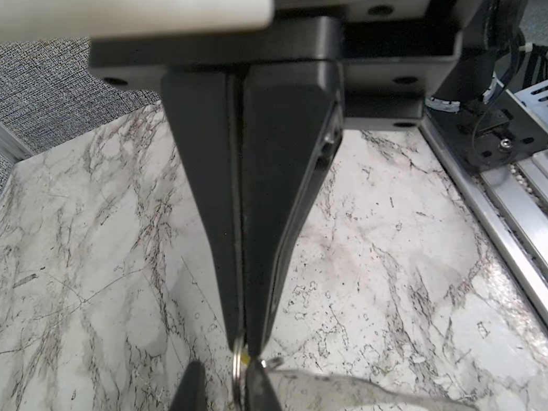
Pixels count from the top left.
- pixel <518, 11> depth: 31.4 cm
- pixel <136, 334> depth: 37.5 cm
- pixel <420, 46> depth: 9.7 cm
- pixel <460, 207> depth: 35.6 cm
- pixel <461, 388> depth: 28.3 cm
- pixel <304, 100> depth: 8.3 cm
